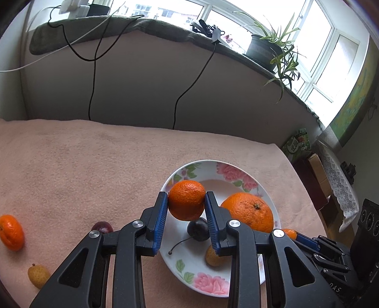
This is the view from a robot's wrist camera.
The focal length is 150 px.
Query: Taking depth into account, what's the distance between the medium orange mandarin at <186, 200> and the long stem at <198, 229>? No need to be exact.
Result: approximately 49 mm
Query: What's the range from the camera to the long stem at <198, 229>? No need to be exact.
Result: approximately 140 mm
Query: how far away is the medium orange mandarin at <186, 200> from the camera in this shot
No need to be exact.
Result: approximately 115 mm
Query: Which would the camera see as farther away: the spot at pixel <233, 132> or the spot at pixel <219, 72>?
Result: the spot at pixel <233, 132>
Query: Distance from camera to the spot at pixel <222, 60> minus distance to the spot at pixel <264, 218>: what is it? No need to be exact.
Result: approximately 197 mm
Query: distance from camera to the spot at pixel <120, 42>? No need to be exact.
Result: approximately 226 mm
